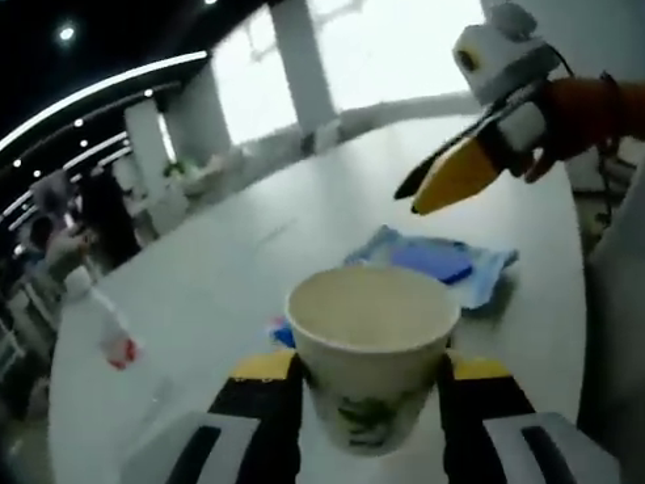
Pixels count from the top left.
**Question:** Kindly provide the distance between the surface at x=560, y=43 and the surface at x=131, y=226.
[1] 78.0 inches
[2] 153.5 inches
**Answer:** [2]

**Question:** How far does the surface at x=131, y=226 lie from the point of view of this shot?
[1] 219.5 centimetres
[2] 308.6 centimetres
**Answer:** [1]

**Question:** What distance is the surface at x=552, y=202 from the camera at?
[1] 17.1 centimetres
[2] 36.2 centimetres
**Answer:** [2]

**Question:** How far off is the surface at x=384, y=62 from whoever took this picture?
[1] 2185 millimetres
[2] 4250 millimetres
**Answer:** [1]

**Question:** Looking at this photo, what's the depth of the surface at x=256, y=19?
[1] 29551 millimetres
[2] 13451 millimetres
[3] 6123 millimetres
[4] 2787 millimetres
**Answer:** [4]

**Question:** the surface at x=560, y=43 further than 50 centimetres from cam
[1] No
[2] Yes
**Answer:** [2]

